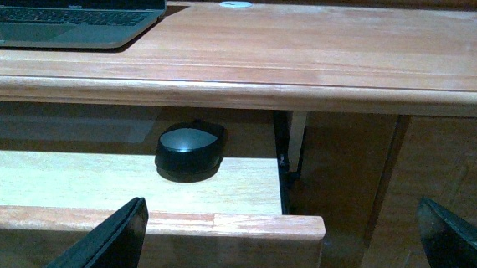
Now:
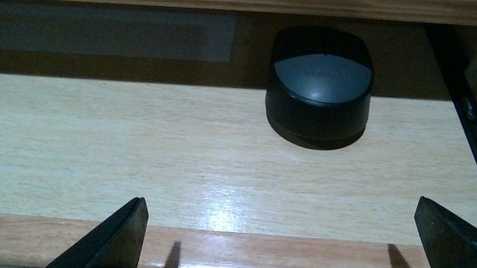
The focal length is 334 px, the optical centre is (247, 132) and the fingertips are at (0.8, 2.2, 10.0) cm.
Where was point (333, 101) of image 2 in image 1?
[187, 150]
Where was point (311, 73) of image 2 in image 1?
[178, 137]
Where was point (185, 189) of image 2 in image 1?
[93, 202]
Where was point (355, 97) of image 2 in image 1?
[200, 148]
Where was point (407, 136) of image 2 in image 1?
[241, 175]
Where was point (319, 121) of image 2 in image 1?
[180, 163]
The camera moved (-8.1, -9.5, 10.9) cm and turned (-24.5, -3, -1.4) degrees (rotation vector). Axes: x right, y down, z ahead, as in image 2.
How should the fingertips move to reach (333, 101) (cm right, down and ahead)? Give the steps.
Same point in image 1: (187, 150)
Lens distortion: small
With the camera's turn undone = (187, 150) rotated by (24.5, 3, 1.4) degrees = (203, 0)
Disparity in x = 203 - 333 = -130 px
Pixels from centre = 203 - 247 = -44 px
Depth = (focal length * move right - pixels from centre * move ahead) / disparity = (334 * (-8.1) - (-44) * 10.9) / (-130) = (-2705.4 - (-479.6)) / (-130) = -2225.8 / (-130) = 17.1 cm
Right of the camera = (x - centre x) * depth / focal length = (333 - 247) * 17.1 / 334 = 4.4 cm
Down from the camera = (y - centre y) * depth / focal length = (101 - 132) * 17.1 / 334 = -1.6 cm
From the fingertips = (right, down, depth) - fingertips = (4.4, -1.6, 17.1) - (0.8, 2.2, 10.0) = (3.6, -3.8, 7.1) cm
Would closing now pinch that exact spot? no
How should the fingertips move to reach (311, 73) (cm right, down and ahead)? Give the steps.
Same point in image 1: (178, 137)
Lens distortion: small
With the camera's turn undone = (178, 137) rotated by (24.5, 3, 1.4) degrees = (193, -15)
Disparity in x = 193 - 311 = -118 px
Pixels from centre = 193 - 247 = -54 px
Depth = (focal length * move right - pixels from centre * move ahead) / disparity = (334 * (-8.1) - (-54) * 10.9) / (-118) = (-2705.4 - (-588.6)) / (-118) = -2116.8 / (-118) = 17.9 cm
Right of the camera = (x - centre x) * depth / focal length = (311 - 247) * 17.9 / 334 = 3.4 cm
Down from the camera = (y - centre y) * depth / focal length = (73 - 132) * 17.9 / 334 = -3.2 cm
From the fingertips = (right, down, depth) - fingertips = (3.4, -3.2, 17.9) - (0.8, 2.2, 10.0) = (2.6, -5.4, 7.9) cm
Would closing now pinch that exact spot? no
